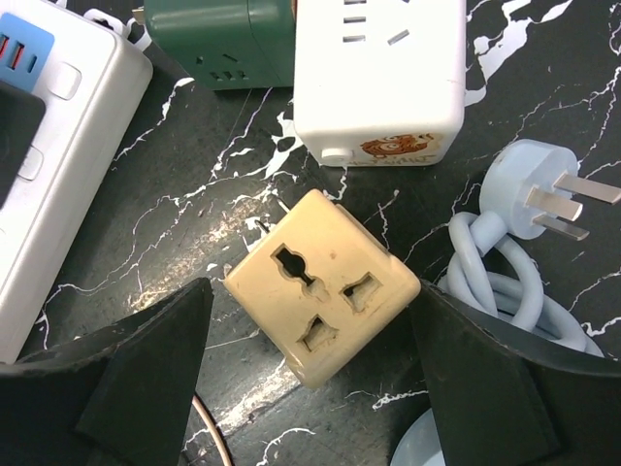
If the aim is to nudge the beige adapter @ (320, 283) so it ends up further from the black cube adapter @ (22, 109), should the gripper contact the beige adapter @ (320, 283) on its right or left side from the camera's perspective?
left

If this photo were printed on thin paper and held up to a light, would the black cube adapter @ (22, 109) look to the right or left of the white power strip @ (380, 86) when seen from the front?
left

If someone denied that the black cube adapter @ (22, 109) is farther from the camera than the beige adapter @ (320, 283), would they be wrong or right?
wrong

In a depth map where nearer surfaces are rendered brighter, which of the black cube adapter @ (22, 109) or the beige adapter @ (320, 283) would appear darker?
the black cube adapter

